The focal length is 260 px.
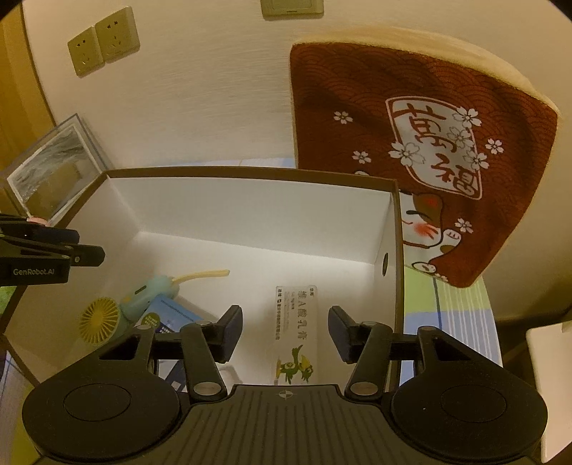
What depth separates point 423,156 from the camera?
0.19m

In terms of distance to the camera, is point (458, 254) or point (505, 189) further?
point (458, 254)

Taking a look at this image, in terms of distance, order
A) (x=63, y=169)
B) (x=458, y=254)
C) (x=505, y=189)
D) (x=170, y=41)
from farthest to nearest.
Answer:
(x=63, y=169)
(x=170, y=41)
(x=458, y=254)
(x=505, y=189)

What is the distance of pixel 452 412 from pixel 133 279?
358mm

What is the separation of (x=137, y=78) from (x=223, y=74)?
0.545ft

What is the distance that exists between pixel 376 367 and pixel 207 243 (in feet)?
0.98

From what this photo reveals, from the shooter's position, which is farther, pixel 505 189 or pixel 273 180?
pixel 273 180

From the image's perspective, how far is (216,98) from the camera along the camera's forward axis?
1.239 feet

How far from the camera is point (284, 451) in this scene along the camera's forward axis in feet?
0.13

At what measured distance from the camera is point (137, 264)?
32.6 cm

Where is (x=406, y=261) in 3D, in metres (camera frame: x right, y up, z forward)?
(0.136, -0.015, 0.279)

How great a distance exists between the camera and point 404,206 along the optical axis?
23.6 centimetres

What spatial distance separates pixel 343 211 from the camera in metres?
0.24

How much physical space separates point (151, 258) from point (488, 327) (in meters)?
0.42

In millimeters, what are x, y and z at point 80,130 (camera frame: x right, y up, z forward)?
(-425, 244, 394)

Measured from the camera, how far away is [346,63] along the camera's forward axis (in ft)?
0.55

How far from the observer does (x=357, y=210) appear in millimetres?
236
